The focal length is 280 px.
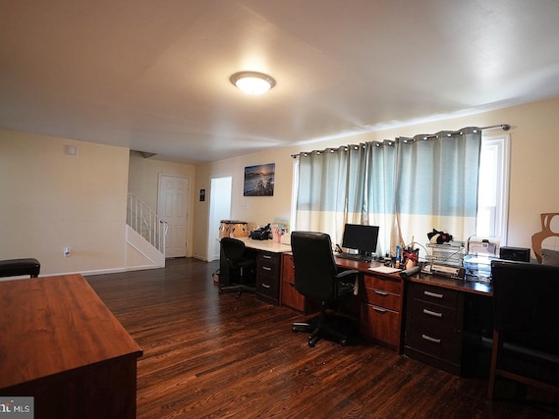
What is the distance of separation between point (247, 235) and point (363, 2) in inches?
178

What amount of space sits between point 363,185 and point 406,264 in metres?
1.20

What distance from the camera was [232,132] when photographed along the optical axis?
415cm

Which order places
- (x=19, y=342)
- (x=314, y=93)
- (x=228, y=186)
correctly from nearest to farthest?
(x=19, y=342), (x=314, y=93), (x=228, y=186)

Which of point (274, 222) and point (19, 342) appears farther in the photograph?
point (274, 222)

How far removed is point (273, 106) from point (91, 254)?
174 inches

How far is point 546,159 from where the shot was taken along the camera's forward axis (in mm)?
2487

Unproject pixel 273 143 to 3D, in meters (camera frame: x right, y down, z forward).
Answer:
(-0.10, -1.11, 4.77)

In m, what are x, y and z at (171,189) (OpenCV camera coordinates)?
(-2.70, -0.49, 7.07)

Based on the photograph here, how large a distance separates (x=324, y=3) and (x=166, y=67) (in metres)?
1.35

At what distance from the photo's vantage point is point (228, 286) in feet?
15.0

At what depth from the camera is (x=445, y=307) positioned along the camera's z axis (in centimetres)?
236

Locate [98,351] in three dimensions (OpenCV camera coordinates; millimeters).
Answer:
(-598, 471, 938)

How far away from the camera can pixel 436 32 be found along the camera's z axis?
166cm

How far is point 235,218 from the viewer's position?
20.1 ft

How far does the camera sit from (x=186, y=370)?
2.24 meters

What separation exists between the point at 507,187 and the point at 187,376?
10.8 feet

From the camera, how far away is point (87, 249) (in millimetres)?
5105

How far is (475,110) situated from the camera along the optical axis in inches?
112

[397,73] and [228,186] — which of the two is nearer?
[397,73]

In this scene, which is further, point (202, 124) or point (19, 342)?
point (202, 124)

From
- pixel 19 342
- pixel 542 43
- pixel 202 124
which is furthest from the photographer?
pixel 202 124

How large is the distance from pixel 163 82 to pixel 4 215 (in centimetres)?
395
